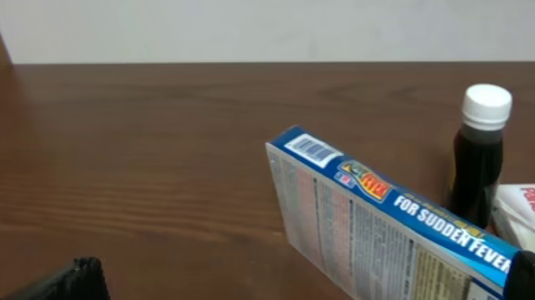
1. Should someone push the dark bottle at (x=487, y=104) leftward, as the camera sees it, to bring it within the gripper's reach?
yes
2. To slip past the dark bottle at (x=487, y=104) without contact, should the gripper travel along the left or right part of the frame?
left
